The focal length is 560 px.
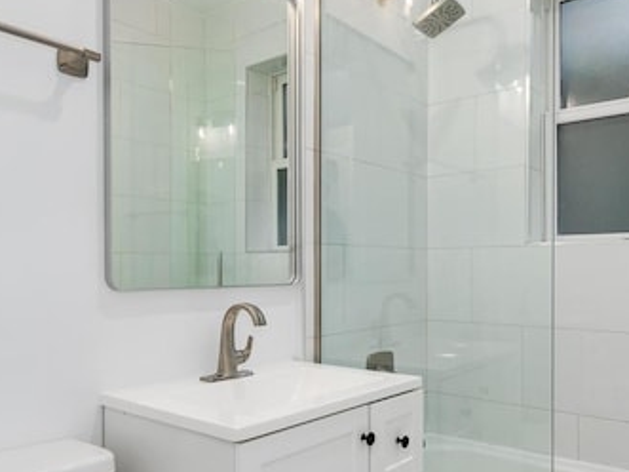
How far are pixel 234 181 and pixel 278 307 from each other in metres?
0.41

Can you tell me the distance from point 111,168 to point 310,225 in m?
0.72

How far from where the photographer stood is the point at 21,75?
1.17m

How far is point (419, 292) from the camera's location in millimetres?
1889

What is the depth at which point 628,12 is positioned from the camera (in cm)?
209

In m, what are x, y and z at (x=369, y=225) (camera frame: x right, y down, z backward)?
(0.20, -0.03, -1.92)

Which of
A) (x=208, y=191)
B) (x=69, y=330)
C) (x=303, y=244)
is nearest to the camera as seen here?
(x=69, y=330)

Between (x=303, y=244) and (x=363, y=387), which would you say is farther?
(x=303, y=244)

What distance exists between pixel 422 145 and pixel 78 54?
44.6 inches

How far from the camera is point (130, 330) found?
1.32m

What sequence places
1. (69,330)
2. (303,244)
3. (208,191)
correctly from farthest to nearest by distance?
(303,244) > (208,191) > (69,330)

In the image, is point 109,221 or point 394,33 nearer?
point 109,221

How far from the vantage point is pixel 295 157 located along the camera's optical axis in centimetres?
180

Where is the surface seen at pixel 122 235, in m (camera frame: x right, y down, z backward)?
(-0.43, 0.00, -1.30)

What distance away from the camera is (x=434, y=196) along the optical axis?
1.89 m

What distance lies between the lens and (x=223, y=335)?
1.44m

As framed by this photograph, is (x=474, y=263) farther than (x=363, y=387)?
Yes

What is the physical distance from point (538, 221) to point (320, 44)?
0.93 meters

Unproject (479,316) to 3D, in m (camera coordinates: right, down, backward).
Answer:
(0.52, 0.26, -1.70)

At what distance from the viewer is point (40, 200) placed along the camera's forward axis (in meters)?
1.18

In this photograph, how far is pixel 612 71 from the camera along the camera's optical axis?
2.10m

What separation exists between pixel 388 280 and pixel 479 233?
0.36 metres

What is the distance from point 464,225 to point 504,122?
34cm
